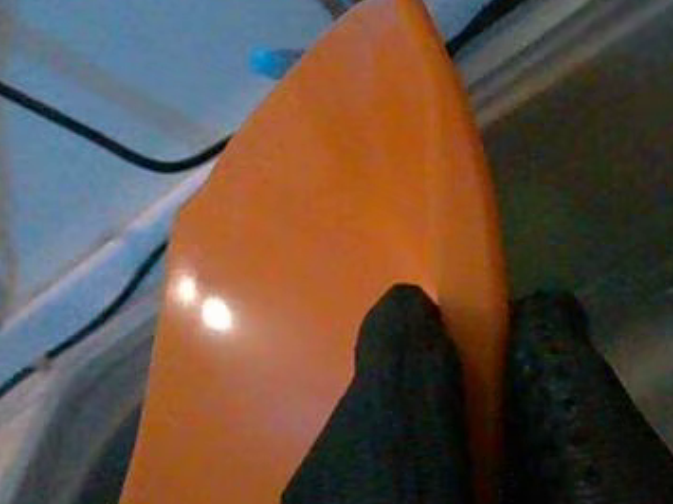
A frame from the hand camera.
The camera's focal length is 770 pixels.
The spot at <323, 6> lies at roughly 0.410 m from the camera.
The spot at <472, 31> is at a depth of 0.414 m.
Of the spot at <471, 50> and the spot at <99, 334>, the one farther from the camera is the spot at <99, 334>.
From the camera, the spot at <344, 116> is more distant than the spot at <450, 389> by 0.084 m.
